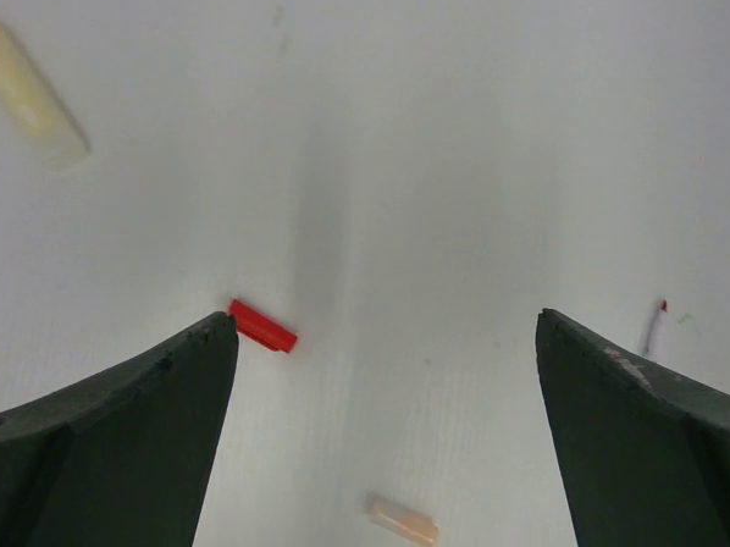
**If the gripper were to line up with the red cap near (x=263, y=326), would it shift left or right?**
left

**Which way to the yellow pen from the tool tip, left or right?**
left

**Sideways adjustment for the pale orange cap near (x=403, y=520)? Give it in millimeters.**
8 right

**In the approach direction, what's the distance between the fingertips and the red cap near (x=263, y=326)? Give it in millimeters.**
71

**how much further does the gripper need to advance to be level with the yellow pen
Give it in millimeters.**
163

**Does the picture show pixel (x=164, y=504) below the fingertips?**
yes

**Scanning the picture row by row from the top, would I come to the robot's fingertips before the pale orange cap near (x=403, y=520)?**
yes

